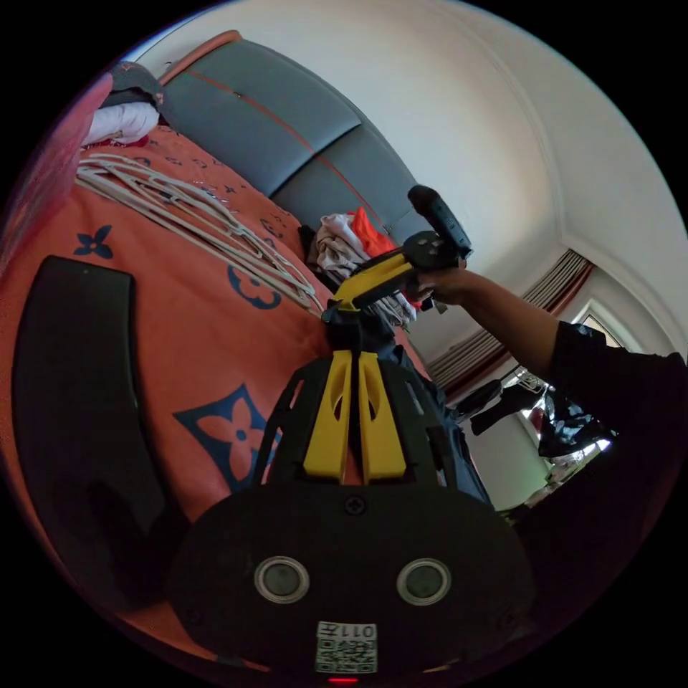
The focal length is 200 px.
Query: Say which is nearer to the lens: the point at column 228, row 220 or the point at column 213, row 309.
Result: The point at column 213, row 309
Query: Estimate the extra distance from the camera to the point at column 402, row 214 compared with the point at column 300, row 428. Measure in metres. No need to be exact.
Result: About 1.22 metres
Query: Is the point at column 504, row 393 less than 1 metre away from where the picture was taken? True or false?
Result: False
Query: Work out how far the point at column 402, row 214 is from the point at column 233, row 304. Measure in metres. No need to be exact.
Result: About 1.54 metres
Query: Who is nearer to the camera, the point at column 233, row 304 or the point at column 520, row 378?
Result: The point at column 233, row 304
